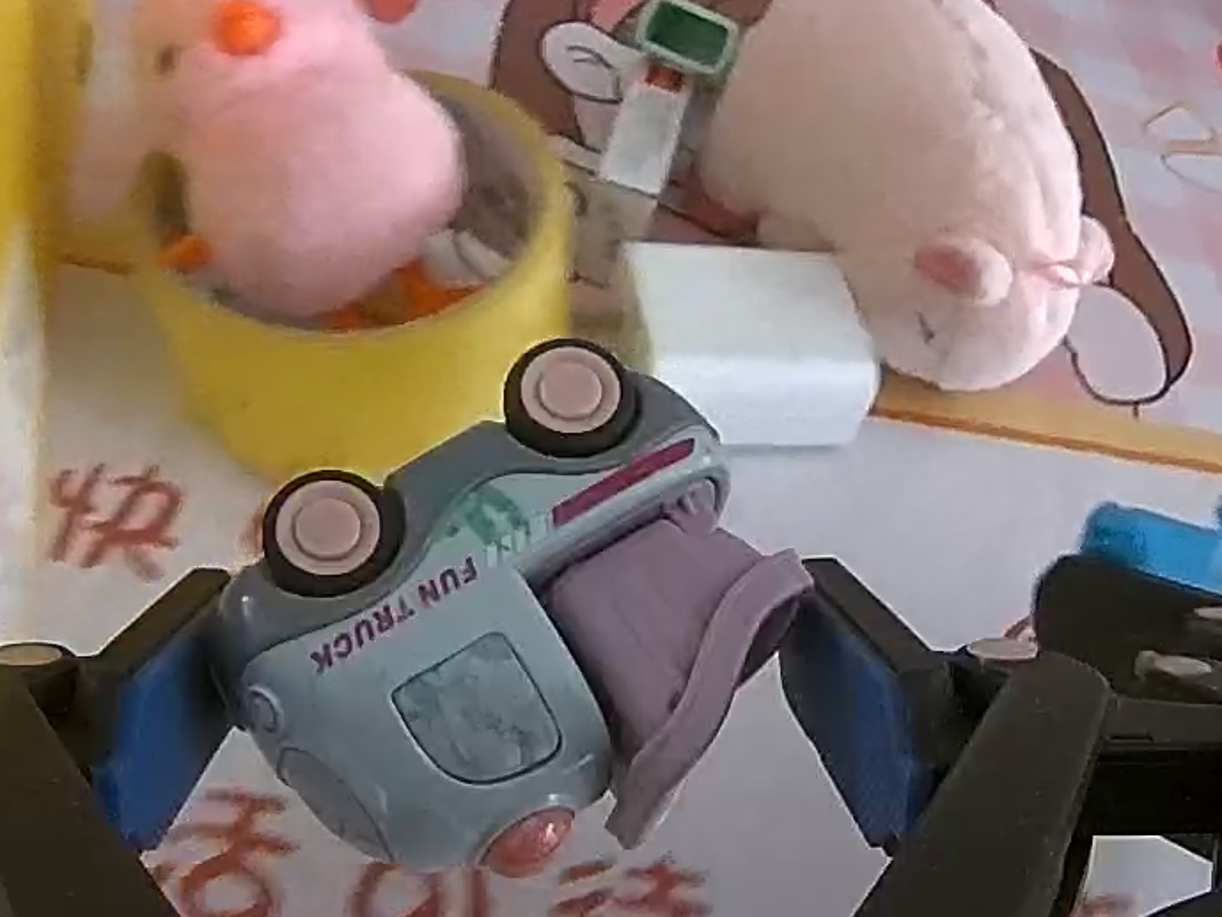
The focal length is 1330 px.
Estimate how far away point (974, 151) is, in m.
0.268
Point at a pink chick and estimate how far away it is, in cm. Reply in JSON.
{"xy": [289, 132], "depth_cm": 23.2}
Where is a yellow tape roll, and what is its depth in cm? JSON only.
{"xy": [360, 362], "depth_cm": 22.9}
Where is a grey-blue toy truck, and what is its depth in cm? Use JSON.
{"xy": [467, 646], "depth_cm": 11.8}
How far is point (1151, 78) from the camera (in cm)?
43.3
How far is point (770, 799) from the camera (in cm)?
22.5
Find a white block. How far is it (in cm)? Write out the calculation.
Location: (751, 318)
Edges: (742, 450), (758, 249)
Span in the image = sqrt((758 - 742)^2 + (450 - 249)^2) = 202 px
Physical span ≈ 4.4 cm
Depth = focal length * physical span / span in the image = 1330 * 4.4 / 202 = 29.0 cm
